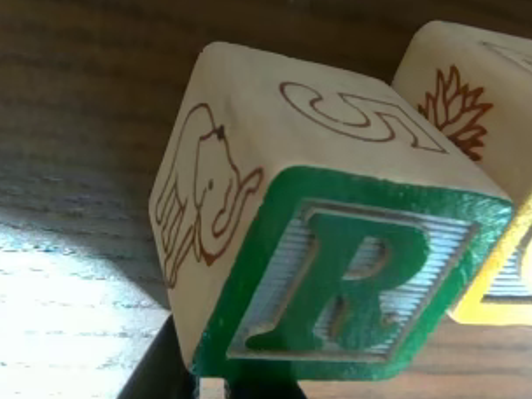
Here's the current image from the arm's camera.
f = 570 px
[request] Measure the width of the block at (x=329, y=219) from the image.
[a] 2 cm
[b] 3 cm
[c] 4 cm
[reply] [c] 4 cm
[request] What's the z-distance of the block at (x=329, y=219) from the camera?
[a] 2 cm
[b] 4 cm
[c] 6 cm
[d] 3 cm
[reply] [c] 6 cm
